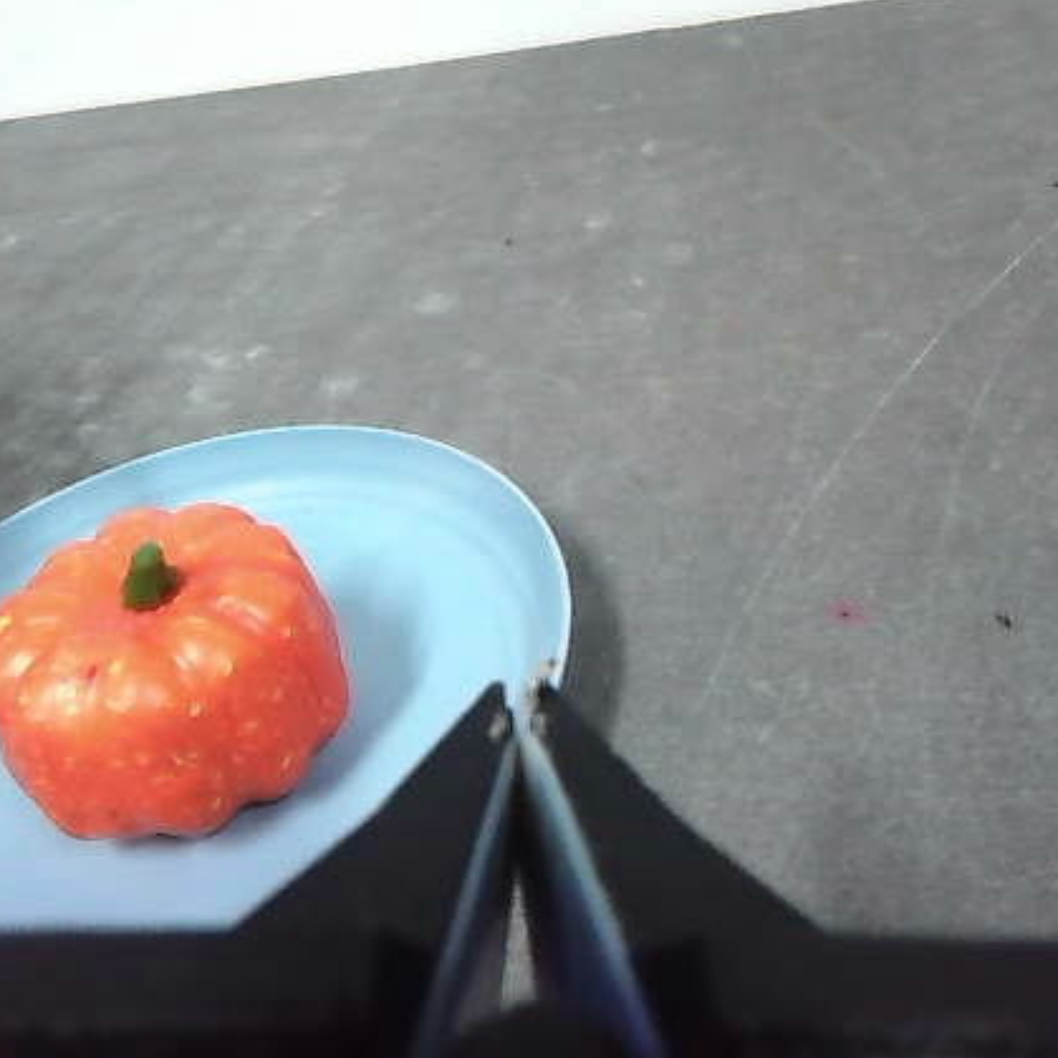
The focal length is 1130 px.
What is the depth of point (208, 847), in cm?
26.5
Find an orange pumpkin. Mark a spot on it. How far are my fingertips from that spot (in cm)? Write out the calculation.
Where the fingertips would meet: pixel (519, 710), depth ≈ 13.4 cm
Orange pumpkin: pixel (165, 685), depth ≈ 23.6 cm
Ahead = object depth - fingertip depth = 23.6 - 13.4 = 10.2 cm
Right of the fingertips ≈ -7.3 cm
Down from the fingertips ≈ 1.4 cm
Straight-line distance = sqrt(ahead^2 + right^2 + down^2) = sqrt(10.2^2 + (-7.3)^2 + 1.4^2) = 12.6 cm
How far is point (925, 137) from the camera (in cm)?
50.6
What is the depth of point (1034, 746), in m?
0.248
